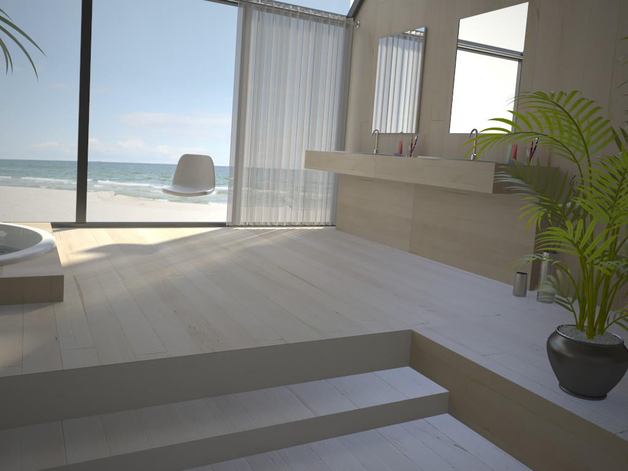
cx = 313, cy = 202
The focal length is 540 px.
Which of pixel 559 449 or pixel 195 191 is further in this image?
pixel 195 191

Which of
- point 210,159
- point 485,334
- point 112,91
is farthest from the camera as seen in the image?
point 112,91

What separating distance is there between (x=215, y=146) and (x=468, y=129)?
11.7 m

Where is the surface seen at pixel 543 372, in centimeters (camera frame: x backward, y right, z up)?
(-205, 87, -64)

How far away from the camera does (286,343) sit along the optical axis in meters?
2.17

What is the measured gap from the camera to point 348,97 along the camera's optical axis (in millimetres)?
5558

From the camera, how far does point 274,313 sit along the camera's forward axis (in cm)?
255

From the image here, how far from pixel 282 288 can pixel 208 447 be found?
1.31 metres

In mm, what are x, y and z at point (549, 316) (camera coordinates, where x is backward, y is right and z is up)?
(-2831, 1226, -590)

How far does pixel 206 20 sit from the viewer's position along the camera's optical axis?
48.0ft

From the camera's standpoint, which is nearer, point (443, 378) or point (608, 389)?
point (608, 389)

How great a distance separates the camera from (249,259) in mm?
3725

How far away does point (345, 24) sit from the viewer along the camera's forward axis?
5331 millimetres

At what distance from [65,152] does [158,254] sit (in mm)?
11460

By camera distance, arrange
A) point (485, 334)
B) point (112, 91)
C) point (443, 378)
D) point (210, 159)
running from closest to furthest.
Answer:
point (443, 378) → point (485, 334) → point (210, 159) → point (112, 91)

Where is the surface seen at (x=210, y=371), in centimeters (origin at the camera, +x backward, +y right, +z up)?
(-202, -39, -63)

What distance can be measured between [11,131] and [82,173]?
10.3m

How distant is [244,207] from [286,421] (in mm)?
3328

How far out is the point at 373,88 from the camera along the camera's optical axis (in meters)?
5.16

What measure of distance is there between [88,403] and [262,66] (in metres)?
3.71

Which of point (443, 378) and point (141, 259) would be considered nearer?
point (443, 378)

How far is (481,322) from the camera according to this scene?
2.63 meters

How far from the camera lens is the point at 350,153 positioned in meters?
4.50
